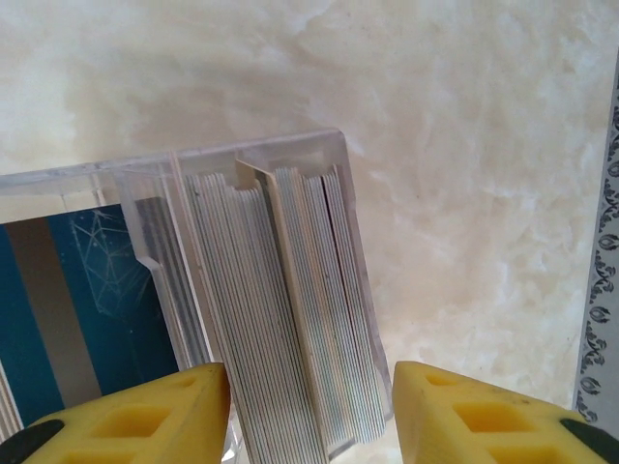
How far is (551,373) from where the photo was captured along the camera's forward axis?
23.8 cm

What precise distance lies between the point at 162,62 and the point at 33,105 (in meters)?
0.046

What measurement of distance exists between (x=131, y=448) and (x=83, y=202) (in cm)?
10.1

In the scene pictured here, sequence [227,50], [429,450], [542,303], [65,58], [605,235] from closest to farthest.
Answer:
[429,450]
[65,58]
[227,50]
[542,303]
[605,235]

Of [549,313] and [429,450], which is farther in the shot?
[549,313]

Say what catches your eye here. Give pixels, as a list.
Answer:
- blue card (97,290)
- clear case (290,155)

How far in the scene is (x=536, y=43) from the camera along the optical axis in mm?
214

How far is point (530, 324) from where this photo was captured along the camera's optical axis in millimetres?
227

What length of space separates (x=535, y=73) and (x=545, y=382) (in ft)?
0.612

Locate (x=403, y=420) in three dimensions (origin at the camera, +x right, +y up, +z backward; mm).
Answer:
(21, -42, -85)

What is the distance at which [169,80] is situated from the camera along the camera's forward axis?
0.143 metres

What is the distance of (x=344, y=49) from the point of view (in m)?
0.170

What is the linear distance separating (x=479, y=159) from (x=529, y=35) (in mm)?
79

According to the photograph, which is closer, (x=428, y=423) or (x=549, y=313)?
(x=428, y=423)

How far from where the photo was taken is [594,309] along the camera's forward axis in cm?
31.4

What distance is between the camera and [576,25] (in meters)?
0.226

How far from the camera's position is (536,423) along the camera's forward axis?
0.203 ft

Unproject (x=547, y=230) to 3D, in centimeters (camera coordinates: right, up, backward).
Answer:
(14.4, 0.3, -22.8)
